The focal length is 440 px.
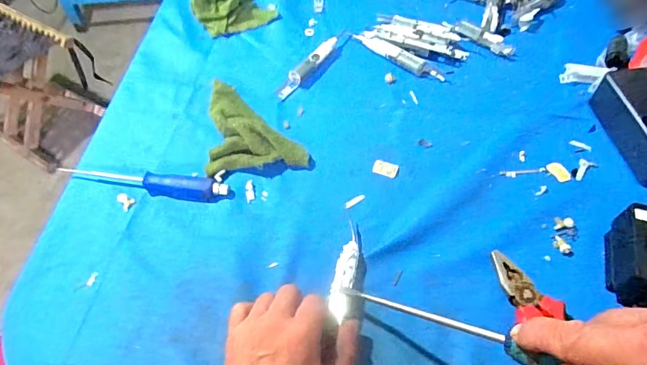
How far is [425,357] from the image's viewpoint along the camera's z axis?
1.193 feet

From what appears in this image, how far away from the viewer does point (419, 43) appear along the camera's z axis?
1.908ft

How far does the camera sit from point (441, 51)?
0.572 metres

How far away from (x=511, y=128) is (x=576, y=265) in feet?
0.589

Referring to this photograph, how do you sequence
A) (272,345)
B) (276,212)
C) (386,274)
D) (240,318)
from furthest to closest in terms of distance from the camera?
(276,212) → (386,274) → (240,318) → (272,345)

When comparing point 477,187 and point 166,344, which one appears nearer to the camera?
point 166,344

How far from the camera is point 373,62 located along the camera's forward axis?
1.879 ft

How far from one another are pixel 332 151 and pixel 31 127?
1190 mm

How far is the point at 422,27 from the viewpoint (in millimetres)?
595

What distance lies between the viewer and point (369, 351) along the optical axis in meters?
0.367

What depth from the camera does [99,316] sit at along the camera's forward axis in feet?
1.272

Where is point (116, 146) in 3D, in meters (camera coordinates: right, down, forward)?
(-0.239, -0.041, 0.506)

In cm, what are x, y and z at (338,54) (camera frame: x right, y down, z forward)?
(1.9, -16.9, 58.1)

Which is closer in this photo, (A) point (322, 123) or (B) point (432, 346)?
(B) point (432, 346)

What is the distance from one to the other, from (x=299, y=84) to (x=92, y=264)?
1.018 feet

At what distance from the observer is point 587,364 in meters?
0.215

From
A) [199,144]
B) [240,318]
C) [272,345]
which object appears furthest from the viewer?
[199,144]

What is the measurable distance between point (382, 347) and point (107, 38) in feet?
6.190

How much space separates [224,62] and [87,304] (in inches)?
13.61

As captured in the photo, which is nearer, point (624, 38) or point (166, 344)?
point (166, 344)

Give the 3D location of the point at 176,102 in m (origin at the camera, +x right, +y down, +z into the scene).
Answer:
(-0.184, -0.101, 0.547)

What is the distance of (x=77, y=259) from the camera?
41.9cm

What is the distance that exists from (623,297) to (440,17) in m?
0.441
